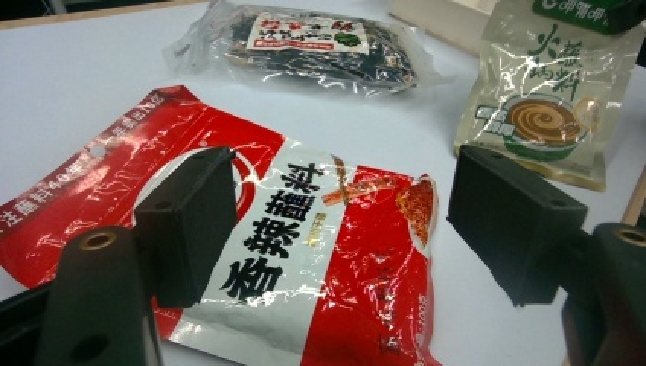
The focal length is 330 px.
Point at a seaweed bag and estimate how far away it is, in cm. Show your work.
Pixel: (541, 115)
Edge pixels: (481, 73), (618, 108)
Apparent size = √((618 − 481)² + (108 − 73)²) = 141 px
Actual size ≈ 11.2 cm
Depth = focal length × actual size / apparent size = 330 × 11.2 / 141 = 26.2 cm
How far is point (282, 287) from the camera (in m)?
0.156
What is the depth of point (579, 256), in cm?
7.1
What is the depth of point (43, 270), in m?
0.146
